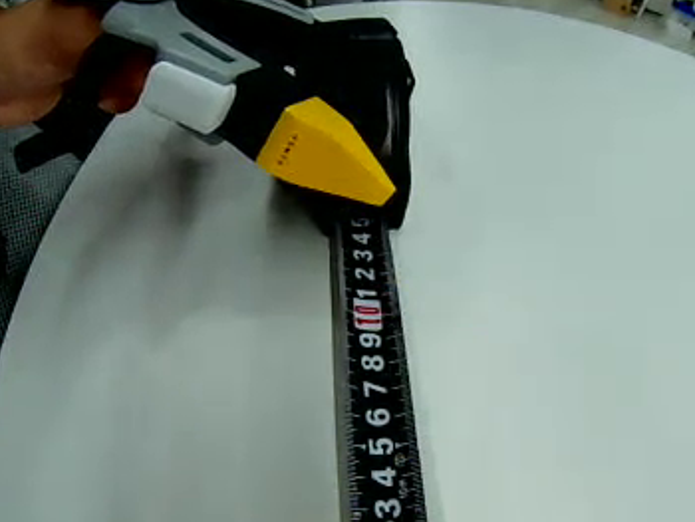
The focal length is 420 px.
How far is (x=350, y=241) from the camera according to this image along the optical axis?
0.554 ft

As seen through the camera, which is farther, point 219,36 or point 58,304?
point 58,304

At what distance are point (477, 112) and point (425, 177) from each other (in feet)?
0.277

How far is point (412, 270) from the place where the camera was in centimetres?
18.6

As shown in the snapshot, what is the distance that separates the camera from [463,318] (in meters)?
0.168

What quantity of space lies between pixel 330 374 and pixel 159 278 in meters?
0.107

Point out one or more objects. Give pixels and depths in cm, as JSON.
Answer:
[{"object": "case", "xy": [366, 64], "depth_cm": 16.7}]

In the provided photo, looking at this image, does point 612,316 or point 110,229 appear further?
point 110,229

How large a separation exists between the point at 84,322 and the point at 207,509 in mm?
126

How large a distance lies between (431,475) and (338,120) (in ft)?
0.445

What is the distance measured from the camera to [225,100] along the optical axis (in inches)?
5.71

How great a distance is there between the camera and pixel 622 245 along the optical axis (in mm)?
188

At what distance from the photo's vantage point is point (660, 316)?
15.9 cm

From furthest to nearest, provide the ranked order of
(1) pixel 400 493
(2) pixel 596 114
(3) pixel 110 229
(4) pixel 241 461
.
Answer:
1. (2) pixel 596 114
2. (3) pixel 110 229
3. (4) pixel 241 461
4. (1) pixel 400 493

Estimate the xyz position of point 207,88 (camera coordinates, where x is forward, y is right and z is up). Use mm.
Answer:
(144, -53, 68)

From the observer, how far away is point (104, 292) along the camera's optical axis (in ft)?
0.669

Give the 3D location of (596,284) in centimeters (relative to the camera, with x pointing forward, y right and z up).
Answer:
(17.3, 11.6, -0.6)

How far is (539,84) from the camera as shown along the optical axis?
0.297 m
